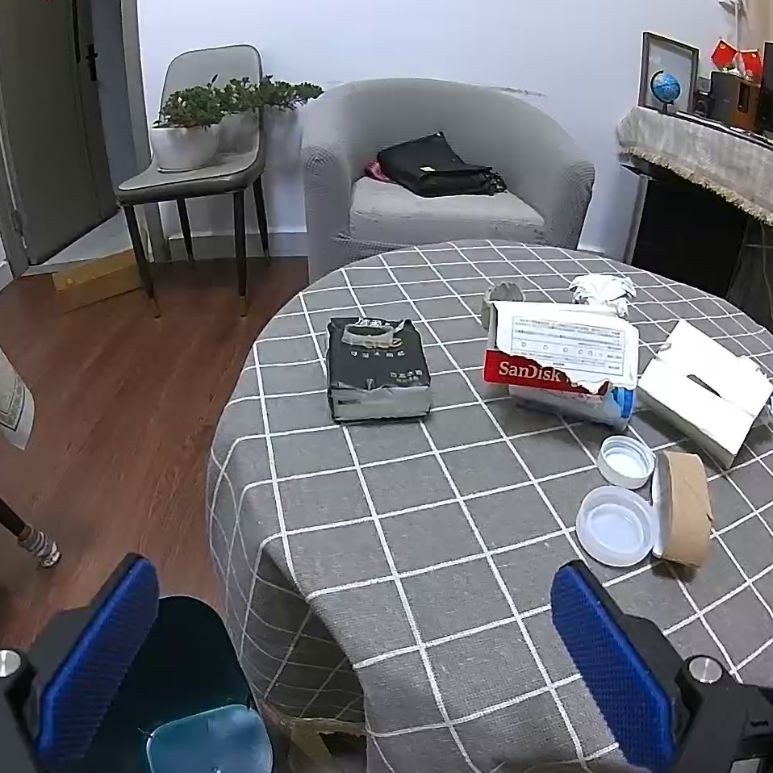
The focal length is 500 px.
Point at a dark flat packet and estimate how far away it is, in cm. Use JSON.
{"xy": [377, 369], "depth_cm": 26.2}
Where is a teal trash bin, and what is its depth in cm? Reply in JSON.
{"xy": [193, 742], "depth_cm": 55.0}
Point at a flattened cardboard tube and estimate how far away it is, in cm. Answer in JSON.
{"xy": [684, 504], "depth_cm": 18.0}
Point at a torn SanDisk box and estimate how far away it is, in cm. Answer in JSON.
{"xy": [557, 364], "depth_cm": 22.6}
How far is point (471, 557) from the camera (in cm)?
19.9
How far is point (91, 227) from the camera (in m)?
2.395
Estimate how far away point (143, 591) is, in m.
0.100
